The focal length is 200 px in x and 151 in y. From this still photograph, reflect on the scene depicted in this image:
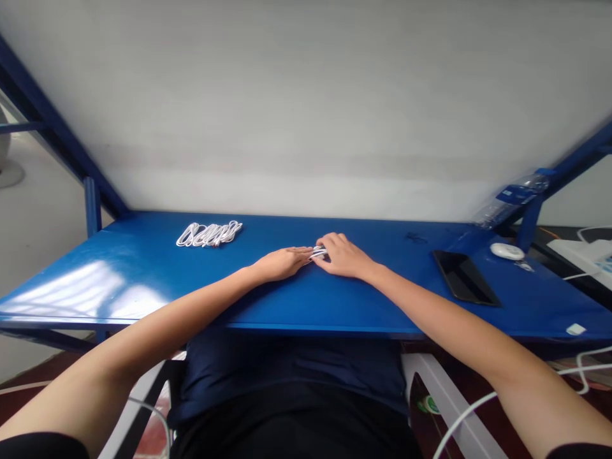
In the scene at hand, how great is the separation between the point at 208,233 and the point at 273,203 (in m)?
0.203

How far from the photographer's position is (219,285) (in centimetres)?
32.8

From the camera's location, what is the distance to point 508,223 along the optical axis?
2.289 feet

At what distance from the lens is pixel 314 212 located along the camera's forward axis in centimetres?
58.0

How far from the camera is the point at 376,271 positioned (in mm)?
399

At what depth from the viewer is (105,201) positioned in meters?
0.532

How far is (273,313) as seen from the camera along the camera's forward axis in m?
0.355

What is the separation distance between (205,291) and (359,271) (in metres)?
0.278

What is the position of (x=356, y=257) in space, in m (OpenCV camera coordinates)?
(0.101, 0.074, 0.420)

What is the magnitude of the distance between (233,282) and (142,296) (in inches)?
29.43

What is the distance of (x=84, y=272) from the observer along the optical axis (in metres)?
0.546

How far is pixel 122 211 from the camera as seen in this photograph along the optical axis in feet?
1.885

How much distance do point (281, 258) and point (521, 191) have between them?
0.661 metres

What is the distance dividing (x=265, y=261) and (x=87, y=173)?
55.4 cm

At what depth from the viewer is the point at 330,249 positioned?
16.53 inches

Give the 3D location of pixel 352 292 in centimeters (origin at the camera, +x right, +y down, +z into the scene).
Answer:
(8.5, 15.4, 38.4)

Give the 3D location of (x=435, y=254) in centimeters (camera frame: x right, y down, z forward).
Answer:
(31.9, 8.1, 53.4)
